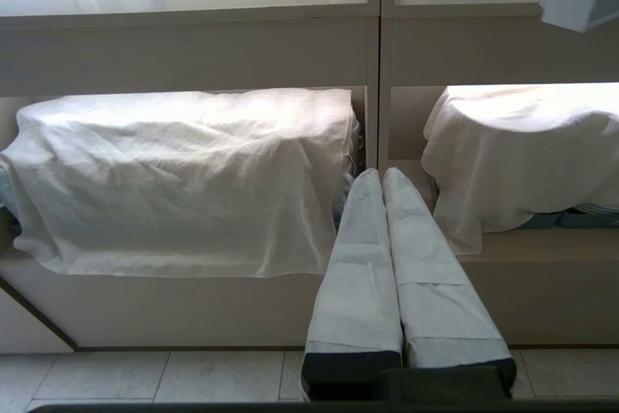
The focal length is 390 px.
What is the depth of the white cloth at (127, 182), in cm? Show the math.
Real size ≈ 68.5 cm
Edges: (11, 182), (336, 182)
Apparent size = 336 − 11 = 325 px
Depth = focal length × real size ÷ apparent size = 390 × 68.5 ÷ 325 = 82.2 cm
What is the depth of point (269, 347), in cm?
110.9
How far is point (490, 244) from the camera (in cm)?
84.5
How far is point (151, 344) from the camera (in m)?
1.096
